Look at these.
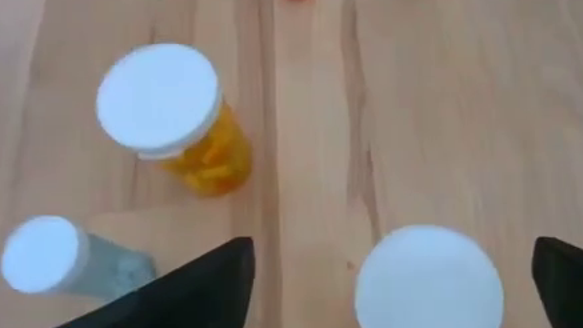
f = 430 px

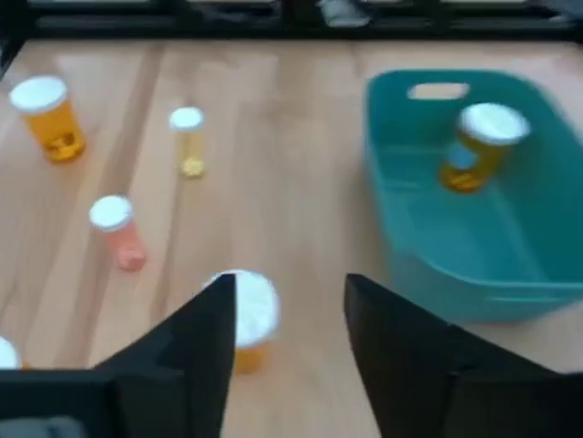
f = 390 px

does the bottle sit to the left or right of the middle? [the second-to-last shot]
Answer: Left.
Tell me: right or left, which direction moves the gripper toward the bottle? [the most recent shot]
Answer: Right.
